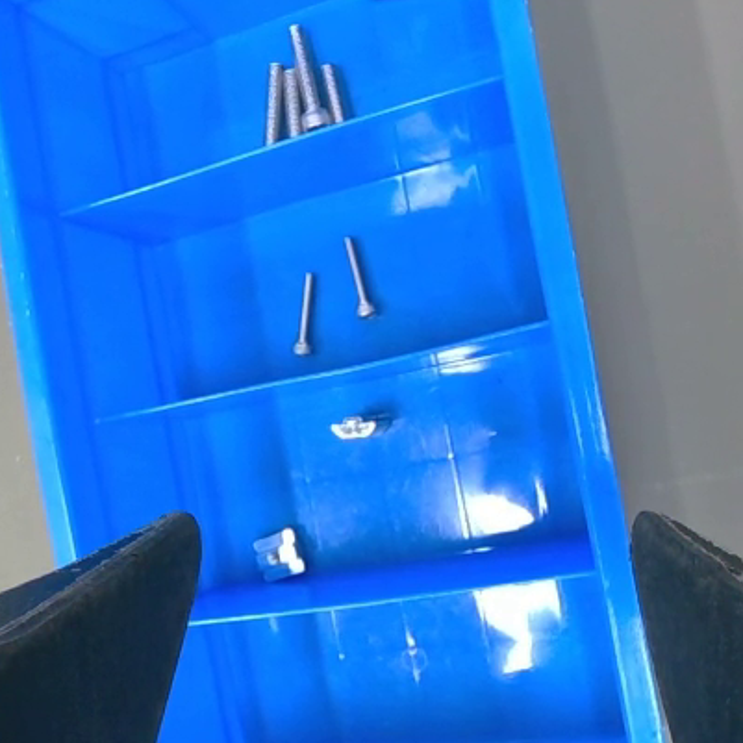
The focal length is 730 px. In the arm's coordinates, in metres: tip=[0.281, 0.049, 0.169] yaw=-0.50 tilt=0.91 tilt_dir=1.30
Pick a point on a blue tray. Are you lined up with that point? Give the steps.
Blue tray: at (434, 697)
Going straight down, the gripper lands at: (520, 479)
Error right in the picture ≈ -0.037 m
Error up in the picture ≈ -0.095 m
Picture right, in the arm's axes = (cos(yaw), sin(yaw)) = (cos(-0.50), sin(-0.50)) = (0.878, -0.479)
Picture up, in the arm's axes = (-sin(yaw), cos(yaw)) = (0.479, 0.878)
Move = error right × picture right + error up × picture up = -0.037 × (0.878, -0.479) + (-0.095) × (0.479, 0.878) = (-0.078, -0.066) m
New position = tip + move = (0.281, 0.049) + (-0.078, -0.066) = (0.203, -0.017) m
Length of the move = √((-0.078)² + (-0.066)²) = 0.102 m
Lined up (within 0.02 m)? 0.102 ≥ 0.02, so no
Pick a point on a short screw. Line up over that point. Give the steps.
Short screw: at (310, 95)
Going straight down, the gripper lands at: (520, 479)
Error right in the picture ≈ -0.088 m
Error up in the picture ≈ 0.161 m
Picture right, in the arm's axes = (cos(yaw), sin(yaw)) = (cos(-0.50), sin(-0.50)) = (0.878, -0.479)
Picture up, in the arm's axes = (-sin(yaw), cos(yaw)) = (0.479, 0.878)
Move = error right × picture right + error up × picture up = -0.088 × (0.878, -0.479) + 0.161 × (0.479, 0.878) = (0.000, 0.184) m
New position = tip + move = (0.281, 0.049) + (0.000, 0.184) = (0.281, 0.233) m
Length of the move = √(0.000² + 0.184²) = 0.184 m
Already lined up (within 0.02 m)? 0.184 ≥ 0.02, so no
